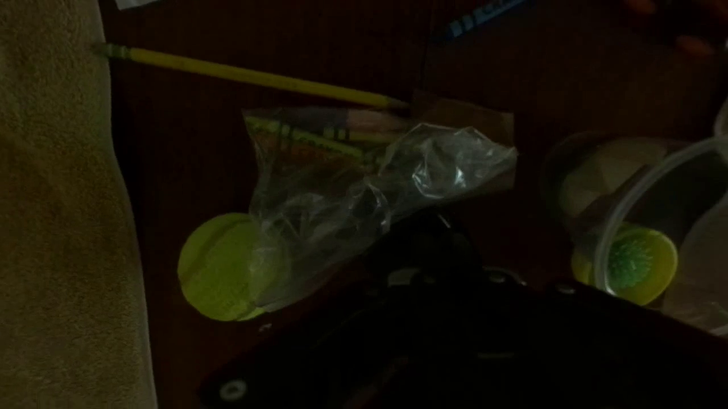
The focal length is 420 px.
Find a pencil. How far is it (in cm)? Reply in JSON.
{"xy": [162, 60], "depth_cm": 23.4}
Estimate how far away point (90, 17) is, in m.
0.222
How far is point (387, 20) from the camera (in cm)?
23.2
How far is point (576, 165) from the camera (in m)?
0.243
